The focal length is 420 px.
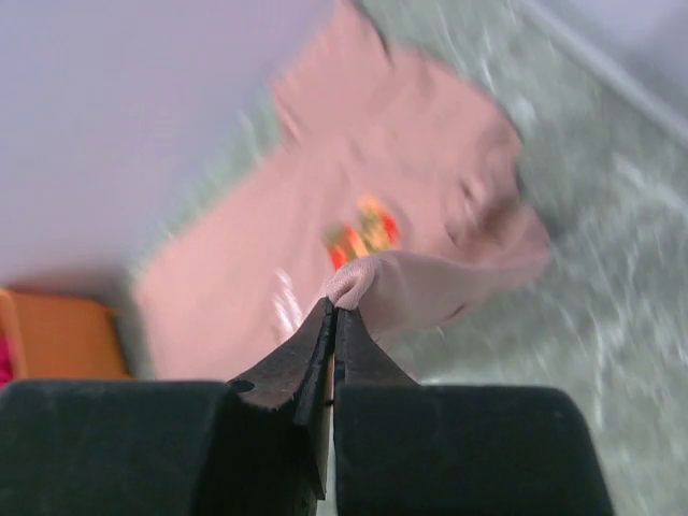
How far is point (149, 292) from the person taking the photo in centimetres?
72.2

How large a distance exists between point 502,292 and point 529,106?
0.182m

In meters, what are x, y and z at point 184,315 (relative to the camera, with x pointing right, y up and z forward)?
(-0.265, -0.094, 0.664)

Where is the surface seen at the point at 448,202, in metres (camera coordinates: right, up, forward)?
(0.101, 0.056, 0.442)

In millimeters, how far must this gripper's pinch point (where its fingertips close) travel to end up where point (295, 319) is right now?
402

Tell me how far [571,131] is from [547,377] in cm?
22.4

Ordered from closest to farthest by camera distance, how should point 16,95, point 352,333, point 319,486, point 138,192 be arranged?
1. point 319,486
2. point 352,333
3. point 16,95
4. point 138,192

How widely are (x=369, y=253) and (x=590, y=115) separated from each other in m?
0.256

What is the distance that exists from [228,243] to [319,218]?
17.0 centimetres

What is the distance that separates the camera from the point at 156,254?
723 millimetres

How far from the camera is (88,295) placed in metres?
0.786

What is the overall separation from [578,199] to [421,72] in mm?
223

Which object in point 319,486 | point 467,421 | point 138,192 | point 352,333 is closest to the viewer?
point 467,421

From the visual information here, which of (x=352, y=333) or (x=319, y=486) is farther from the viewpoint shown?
(x=352, y=333)

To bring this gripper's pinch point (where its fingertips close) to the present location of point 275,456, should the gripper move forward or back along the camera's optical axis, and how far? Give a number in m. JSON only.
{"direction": "back", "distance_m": 0.095}

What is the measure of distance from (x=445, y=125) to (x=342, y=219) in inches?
6.31

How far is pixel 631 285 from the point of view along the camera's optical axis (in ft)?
1.137

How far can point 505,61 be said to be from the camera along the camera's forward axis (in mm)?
423

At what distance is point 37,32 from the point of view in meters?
0.426

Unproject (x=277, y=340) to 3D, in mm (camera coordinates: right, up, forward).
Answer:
(-98, -110, 552)

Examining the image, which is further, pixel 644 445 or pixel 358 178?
pixel 358 178

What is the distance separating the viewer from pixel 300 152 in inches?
22.17

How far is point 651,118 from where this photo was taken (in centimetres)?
35.2

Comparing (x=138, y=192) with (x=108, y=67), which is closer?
(x=108, y=67)

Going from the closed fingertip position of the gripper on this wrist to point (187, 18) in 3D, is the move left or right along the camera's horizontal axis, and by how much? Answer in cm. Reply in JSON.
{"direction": "left", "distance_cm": 18.6}

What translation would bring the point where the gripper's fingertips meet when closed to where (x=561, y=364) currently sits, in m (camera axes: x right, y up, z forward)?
(0.189, -0.078, 0.220)

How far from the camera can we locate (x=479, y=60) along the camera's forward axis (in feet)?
1.439
